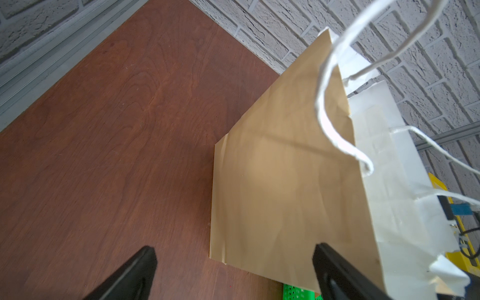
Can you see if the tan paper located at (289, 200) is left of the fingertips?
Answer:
no
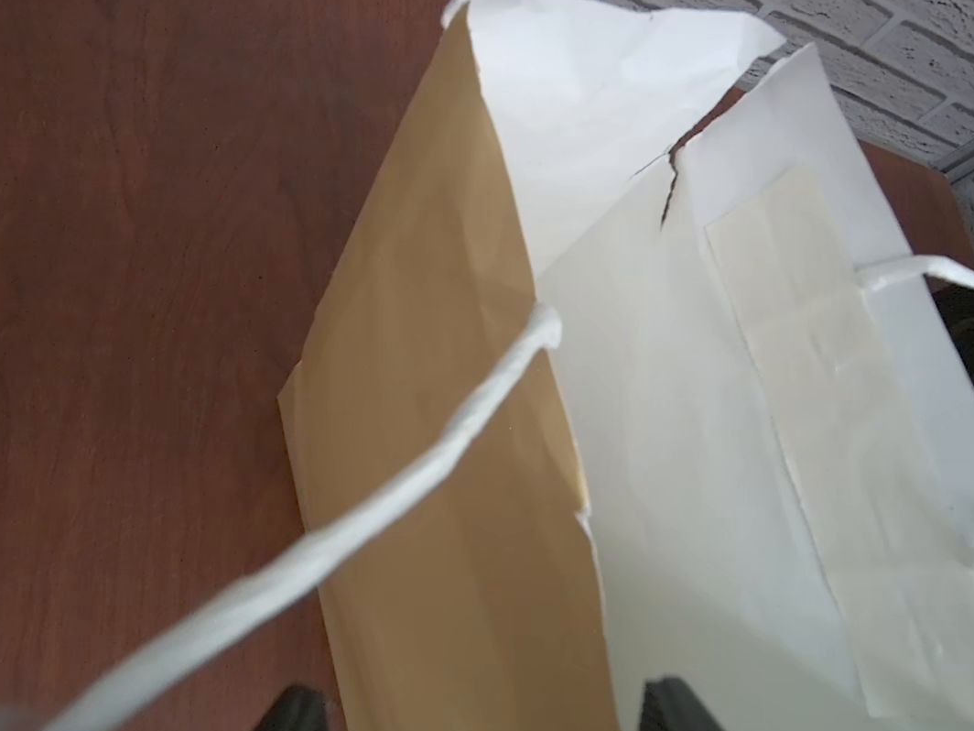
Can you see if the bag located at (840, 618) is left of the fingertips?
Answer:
no
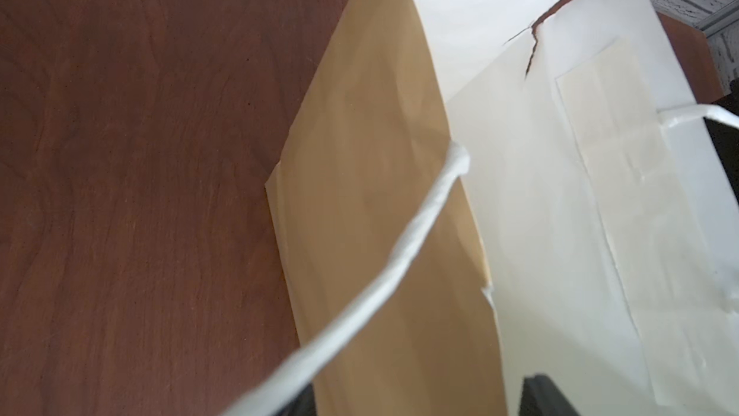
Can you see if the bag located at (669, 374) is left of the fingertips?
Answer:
no
